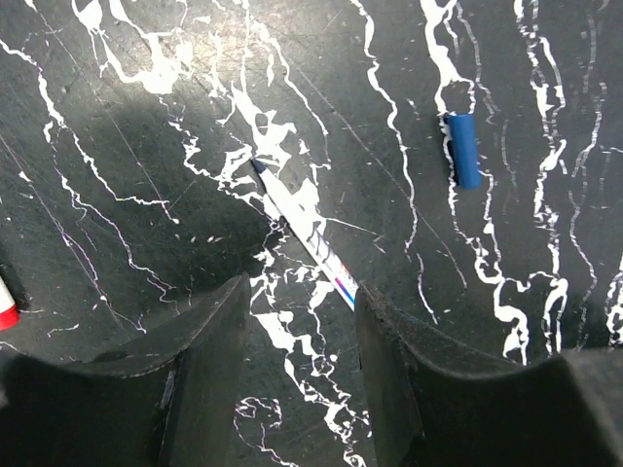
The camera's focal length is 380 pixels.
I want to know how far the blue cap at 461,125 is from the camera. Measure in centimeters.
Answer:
Looks like 19.4 centimeters.
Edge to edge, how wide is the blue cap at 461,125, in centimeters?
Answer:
Roughly 1.2 centimeters.
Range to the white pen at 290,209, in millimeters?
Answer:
186 millimeters from the camera.
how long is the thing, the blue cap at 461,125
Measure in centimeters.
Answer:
Estimated 4.1 centimeters.
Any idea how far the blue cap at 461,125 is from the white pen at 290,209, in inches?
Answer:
3.8 inches or so.
